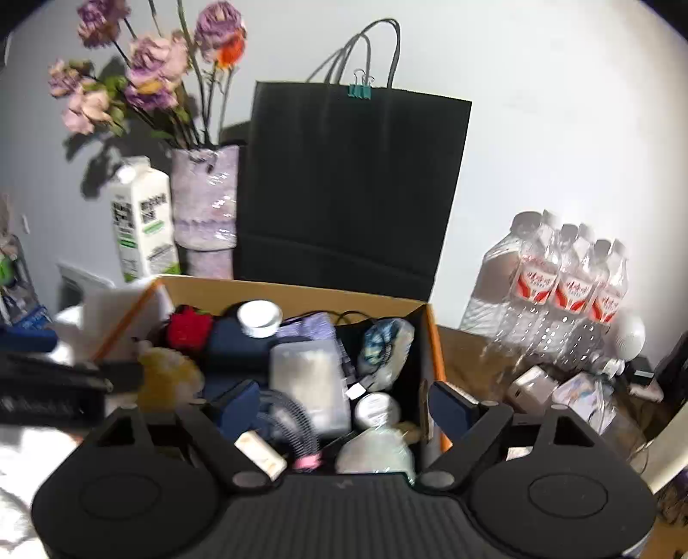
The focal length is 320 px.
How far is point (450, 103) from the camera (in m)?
0.247
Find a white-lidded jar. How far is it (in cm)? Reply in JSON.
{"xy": [259, 318], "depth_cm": 30.5}
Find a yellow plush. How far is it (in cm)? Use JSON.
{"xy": [167, 374], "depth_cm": 20.4}
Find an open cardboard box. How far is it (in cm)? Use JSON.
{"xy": [301, 292], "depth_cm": 33.8}
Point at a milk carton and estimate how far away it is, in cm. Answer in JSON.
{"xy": [144, 219], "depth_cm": 37.4}
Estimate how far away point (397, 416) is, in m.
0.276
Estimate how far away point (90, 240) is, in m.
0.688
